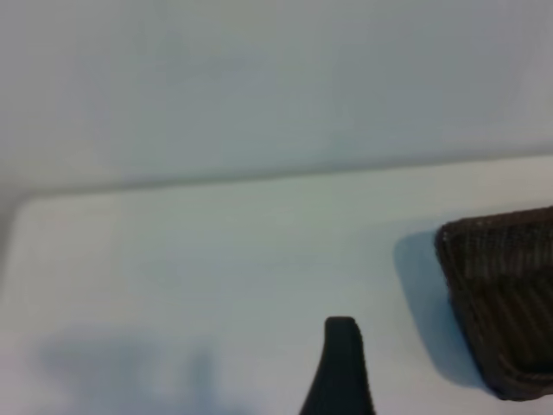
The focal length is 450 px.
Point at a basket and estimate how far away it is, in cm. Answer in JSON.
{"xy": [496, 258], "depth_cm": 52.3}
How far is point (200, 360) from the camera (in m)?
0.468
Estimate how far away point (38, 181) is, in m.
0.626
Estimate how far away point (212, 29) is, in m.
0.490
